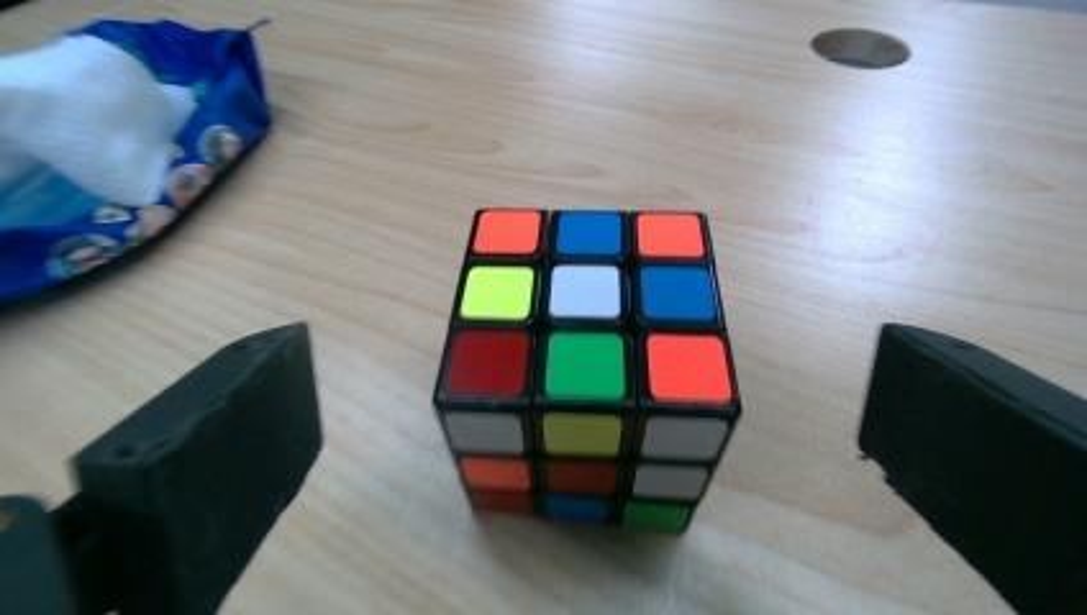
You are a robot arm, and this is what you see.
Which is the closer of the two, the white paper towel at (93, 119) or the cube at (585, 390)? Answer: The closer one is the cube.
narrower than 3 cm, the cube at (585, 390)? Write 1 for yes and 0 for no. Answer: 0
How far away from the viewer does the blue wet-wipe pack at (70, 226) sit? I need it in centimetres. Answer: Roughly 19 cm.
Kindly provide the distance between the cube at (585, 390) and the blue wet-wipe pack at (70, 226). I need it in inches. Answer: Looks like 8 in.
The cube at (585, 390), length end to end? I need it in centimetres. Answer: I'd say 8 cm.
